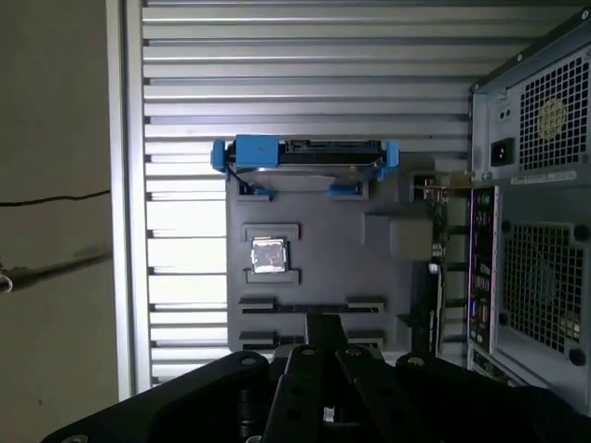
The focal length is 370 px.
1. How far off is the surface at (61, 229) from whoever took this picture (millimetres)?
Around 1200 mm.
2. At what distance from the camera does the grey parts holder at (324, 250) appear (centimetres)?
Close to 38.1 cm.
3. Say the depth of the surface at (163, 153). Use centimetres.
I'd say 38.6 cm.
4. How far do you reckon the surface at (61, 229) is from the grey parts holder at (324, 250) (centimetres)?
Looks like 114.3 cm.
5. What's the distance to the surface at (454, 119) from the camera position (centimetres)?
38.6 cm or so.
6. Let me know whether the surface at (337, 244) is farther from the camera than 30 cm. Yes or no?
Yes.
